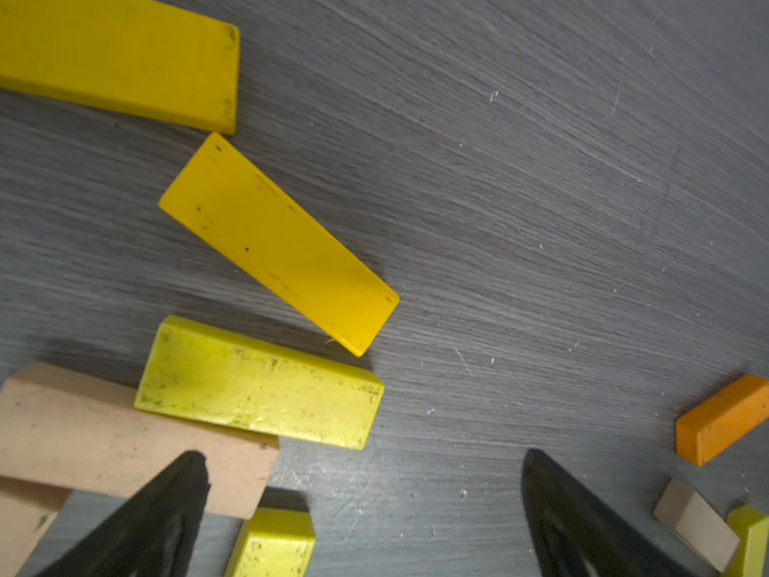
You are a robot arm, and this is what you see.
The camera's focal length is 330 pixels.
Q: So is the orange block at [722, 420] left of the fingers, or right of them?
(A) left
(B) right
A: B
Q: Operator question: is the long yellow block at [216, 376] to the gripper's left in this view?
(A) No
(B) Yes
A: B
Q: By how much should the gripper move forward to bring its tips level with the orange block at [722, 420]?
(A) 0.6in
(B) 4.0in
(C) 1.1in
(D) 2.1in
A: B
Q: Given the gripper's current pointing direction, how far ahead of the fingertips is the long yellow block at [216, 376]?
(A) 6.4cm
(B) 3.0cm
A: B
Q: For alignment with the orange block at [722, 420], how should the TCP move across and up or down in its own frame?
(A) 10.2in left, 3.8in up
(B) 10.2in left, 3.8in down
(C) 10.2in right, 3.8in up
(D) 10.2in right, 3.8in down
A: D
